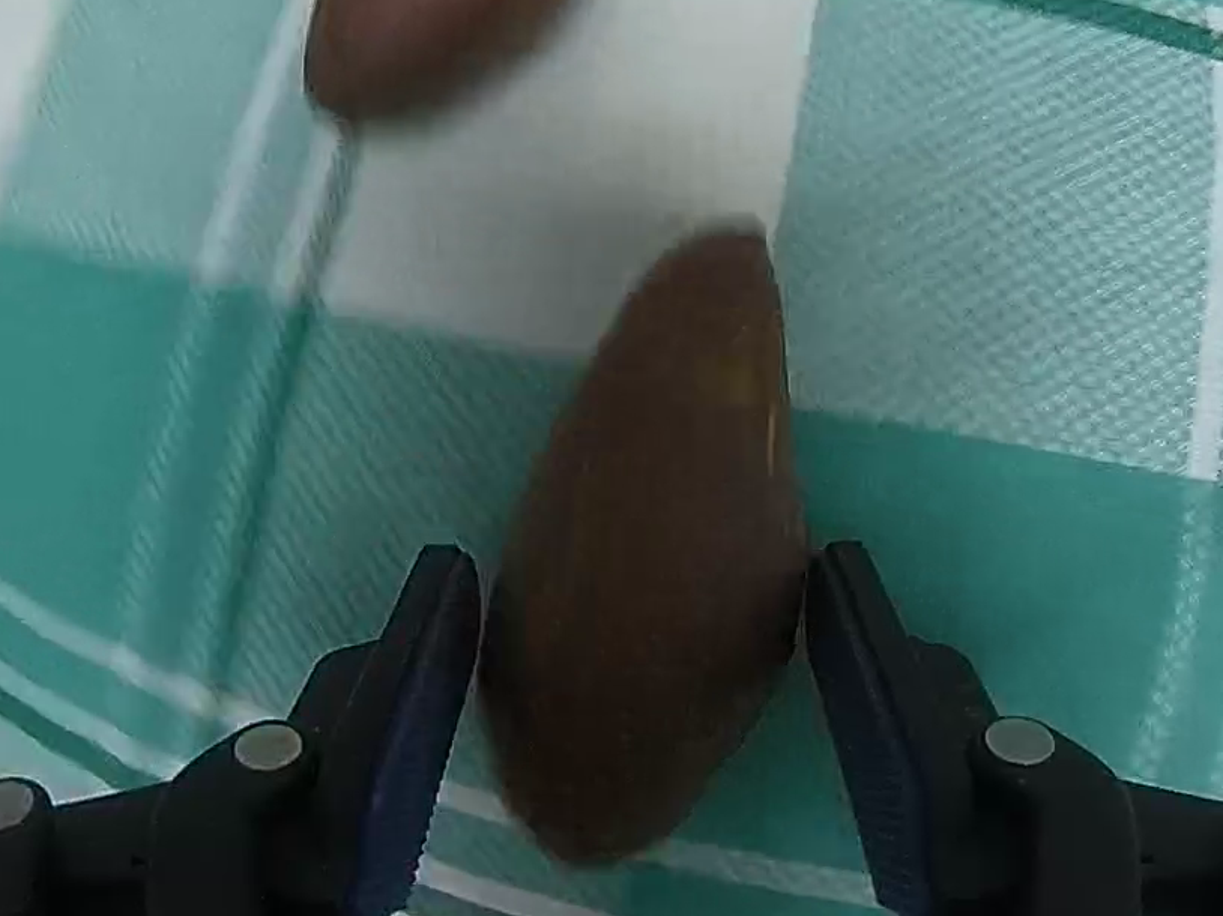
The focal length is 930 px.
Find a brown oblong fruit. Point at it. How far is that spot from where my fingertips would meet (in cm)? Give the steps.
Where the fingertips would meet: pixel (643, 586), depth ~ 12.9 cm
Brown oblong fruit: pixel (642, 610), depth ~ 9.8 cm
Forward = object depth - fingertip depth = 9.8 - 12.9 = -3.1 cm
Right of the fingertips ~ 0.0 cm
Down from the fingertips ~ -0.6 cm
Straight-line distance = sqrt(forward**2 + right**2 + down**2) = sqrt((-3.1)**2 + 0.0**2 + (-0.6)**2) = 3.2 cm
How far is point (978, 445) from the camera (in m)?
0.137
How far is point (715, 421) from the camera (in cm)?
10.6
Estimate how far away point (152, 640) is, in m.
0.151
